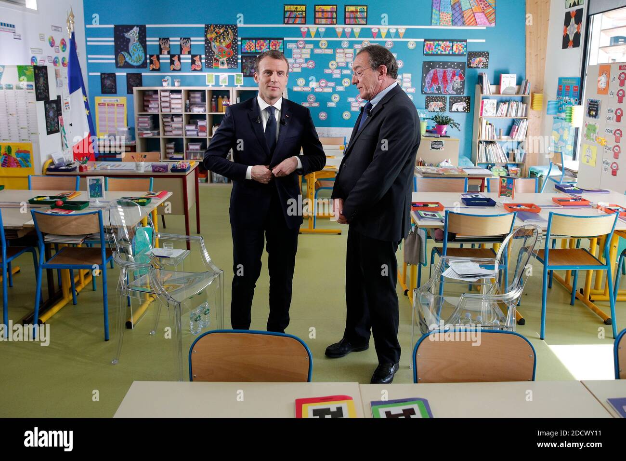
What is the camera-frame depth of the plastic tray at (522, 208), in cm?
442.6
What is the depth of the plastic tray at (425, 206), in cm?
434.8
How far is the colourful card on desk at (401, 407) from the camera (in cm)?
171.9
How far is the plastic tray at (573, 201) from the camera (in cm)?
460.5
